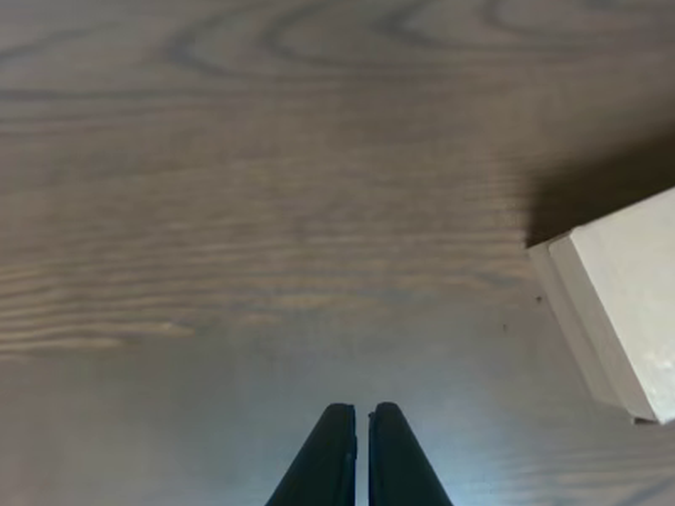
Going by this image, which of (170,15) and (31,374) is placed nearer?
(31,374)

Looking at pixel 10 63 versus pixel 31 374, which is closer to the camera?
pixel 31 374

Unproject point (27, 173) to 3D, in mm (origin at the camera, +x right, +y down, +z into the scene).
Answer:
(-275, -71, 493)

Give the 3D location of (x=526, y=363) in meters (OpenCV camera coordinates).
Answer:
(0.159, 0.094, 0.457)

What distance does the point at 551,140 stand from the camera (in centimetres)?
48.4

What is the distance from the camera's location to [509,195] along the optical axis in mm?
478

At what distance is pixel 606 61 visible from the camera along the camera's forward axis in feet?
1.620

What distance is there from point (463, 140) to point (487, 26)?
116 millimetres

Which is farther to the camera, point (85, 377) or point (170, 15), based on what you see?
point (170, 15)

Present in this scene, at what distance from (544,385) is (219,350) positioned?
0.900 feet

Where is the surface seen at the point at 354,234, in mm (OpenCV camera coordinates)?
(15, -16, 477)

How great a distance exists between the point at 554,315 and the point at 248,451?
0.281 metres

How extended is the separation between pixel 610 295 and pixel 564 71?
239 mm

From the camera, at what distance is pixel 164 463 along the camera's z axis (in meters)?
0.456

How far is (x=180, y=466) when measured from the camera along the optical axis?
17.91 inches

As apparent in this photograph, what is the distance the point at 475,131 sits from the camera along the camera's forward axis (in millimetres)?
487

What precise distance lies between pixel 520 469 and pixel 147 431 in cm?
30.9

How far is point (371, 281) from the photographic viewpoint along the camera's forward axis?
471 millimetres

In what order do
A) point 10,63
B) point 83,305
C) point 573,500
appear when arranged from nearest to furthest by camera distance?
point 573,500 < point 83,305 < point 10,63

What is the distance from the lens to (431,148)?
486mm

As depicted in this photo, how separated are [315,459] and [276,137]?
0.442 m

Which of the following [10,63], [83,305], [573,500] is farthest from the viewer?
[10,63]

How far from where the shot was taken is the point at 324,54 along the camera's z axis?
0.502 meters
